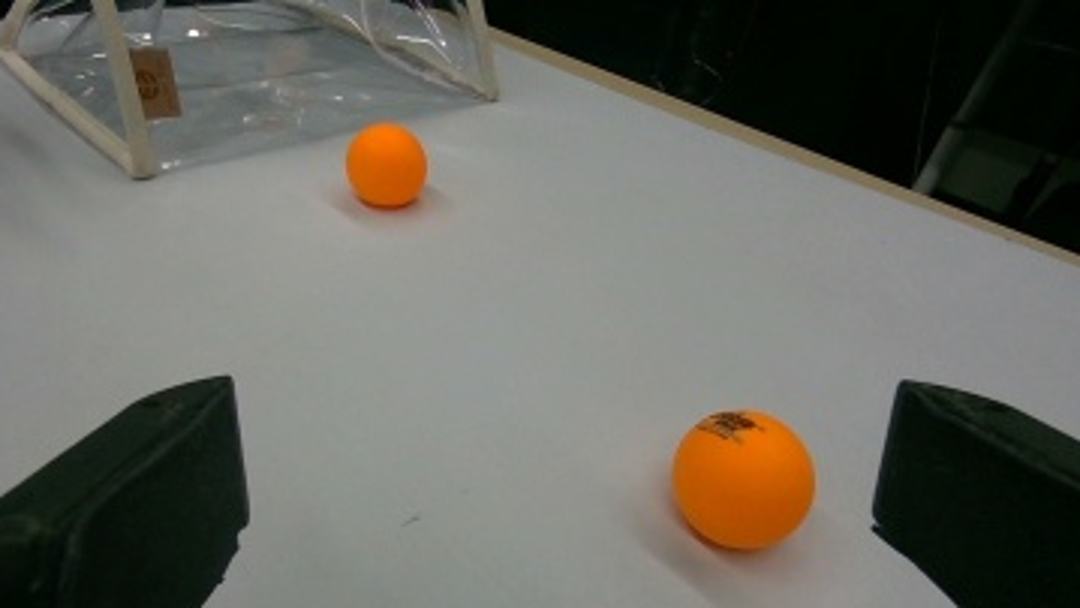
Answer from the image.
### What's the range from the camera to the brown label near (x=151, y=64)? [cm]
31.1

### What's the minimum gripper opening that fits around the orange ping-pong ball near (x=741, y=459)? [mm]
38

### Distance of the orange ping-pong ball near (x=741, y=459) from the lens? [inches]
7.0

